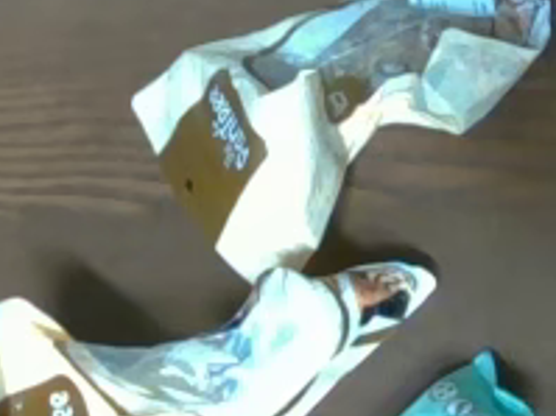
<question>Point (266,60) — depth?
(A) 24.8 centimetres
(B) 46.1 centimetres</question>
<answer>B</answer>
<question>Need the farther of point (336,367) and point (57,244) from the camera.
(A) point (57,244)
(B) point (336,367)</question>
<answer>A</answer>
<question>What's the depth of point (6,87) in this frame?
(A) 35.2 centimetres
(B) 23.2 centimetres
(C) 15.3 centimetres
(D) 53.5 centimetres</question>
<answer>D</answer>
<question>Which one is more distant from the lens: point (414,9) or point (138,118)?
(A) point (138,118)
(B) point (414,9)</question>
<answer>A</answer>
<question>What is the direct line distance between point (266,60) and point (6,87)?
(A) 3.8 centimetres
(B) 17.2 centimetres
(C) 8.1 centimetres</question>
<answer>B</answer>
<question>Report the depth value at point (213,213).
(A) 87.8 centimetres
(B) 44.4 centimetres</question>
<answer>B</answer>
<question>Point (414,9) from point (138,118), distance?
(A) 16.7 centimetres
(B) 7.9 centimetres
(C) 11.5 centimetres</question>
<answer>A</answer>
